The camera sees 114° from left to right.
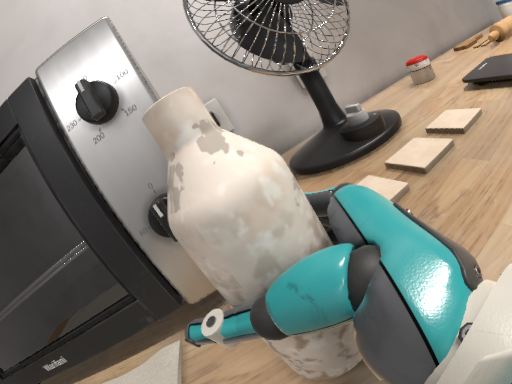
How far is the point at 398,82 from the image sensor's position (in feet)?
2.058

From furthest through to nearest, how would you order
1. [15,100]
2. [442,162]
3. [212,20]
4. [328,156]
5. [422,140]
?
[212,20] > [328,156] > [422,140] > [442,162] > [15,100]

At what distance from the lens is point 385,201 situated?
7.0 centimetres

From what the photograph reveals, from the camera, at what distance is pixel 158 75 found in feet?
1.678

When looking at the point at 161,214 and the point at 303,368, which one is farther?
the point at 161,214

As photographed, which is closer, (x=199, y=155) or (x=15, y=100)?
(x=199, y=155)

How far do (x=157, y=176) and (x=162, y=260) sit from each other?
0.217 ft

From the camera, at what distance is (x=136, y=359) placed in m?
0.192

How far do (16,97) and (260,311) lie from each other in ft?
0.764

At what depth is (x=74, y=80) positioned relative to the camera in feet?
0.488

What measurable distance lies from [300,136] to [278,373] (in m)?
0.557

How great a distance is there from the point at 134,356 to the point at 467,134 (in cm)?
41.5

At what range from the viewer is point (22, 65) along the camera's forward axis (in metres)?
0.407

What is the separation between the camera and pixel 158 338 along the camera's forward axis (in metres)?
0.209

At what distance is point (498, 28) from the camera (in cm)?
39.6

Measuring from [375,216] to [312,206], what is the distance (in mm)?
37

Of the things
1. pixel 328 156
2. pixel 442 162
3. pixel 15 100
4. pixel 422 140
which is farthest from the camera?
pixel 328 156

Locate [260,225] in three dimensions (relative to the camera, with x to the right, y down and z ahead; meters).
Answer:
(0.001, 0.009, 0.071)

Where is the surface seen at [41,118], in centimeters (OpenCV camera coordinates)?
(-16.5, -5.6, 14.5)

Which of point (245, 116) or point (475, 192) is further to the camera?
point (245, 116)

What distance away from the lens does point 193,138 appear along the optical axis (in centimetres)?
7.6

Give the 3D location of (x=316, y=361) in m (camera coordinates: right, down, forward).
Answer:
(0.024, 0.067, 0.085)

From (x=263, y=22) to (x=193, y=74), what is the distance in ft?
0.979
